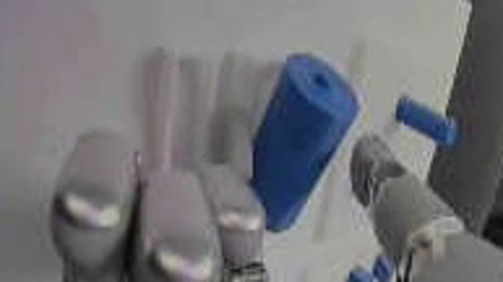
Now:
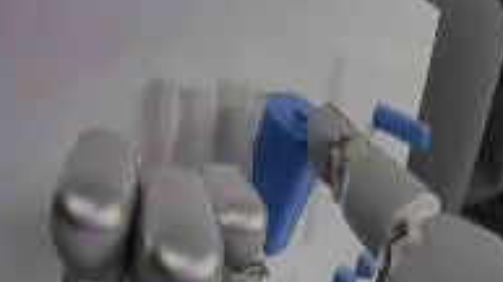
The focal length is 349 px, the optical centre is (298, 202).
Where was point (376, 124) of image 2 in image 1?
[400, 118]
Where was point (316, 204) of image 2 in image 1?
[332, 199]
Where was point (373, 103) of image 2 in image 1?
[397, 96]
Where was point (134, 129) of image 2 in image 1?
[134, 103]
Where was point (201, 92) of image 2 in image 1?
[204, 65]
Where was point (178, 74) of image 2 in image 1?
[183, 48]
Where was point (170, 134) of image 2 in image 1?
[173, 111]
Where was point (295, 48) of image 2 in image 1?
[313, 30]
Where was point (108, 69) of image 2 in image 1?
[107, 38]
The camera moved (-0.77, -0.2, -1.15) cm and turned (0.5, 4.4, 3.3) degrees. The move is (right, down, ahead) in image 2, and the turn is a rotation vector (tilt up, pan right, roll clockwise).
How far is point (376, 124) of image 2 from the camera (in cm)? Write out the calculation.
Match in image 1: (400, 118)
Lens distortion: too large to triangulate
Depth ≈ 25.2 cm
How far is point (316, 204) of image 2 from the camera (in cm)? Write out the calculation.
Match in image 1: (332, 199)
Lens distortion: small
With the camera's turn undone = (332, 199) rotated by (-0.5, -4.4, -3.3) degrees = (305, 201)
Disparity in x = 305 - 316 = -11 px
Pixels from centre = 305 - 298 = 7 px
Depth = (focal length · move right - pixels from centre · move ahead) / disparity = (349 · (-0.77) - 7 · (-1.15)) / (-11) = (-268.73 - (-8.05)) / (-11) = -260.68 / (-11) = 23.7 cm
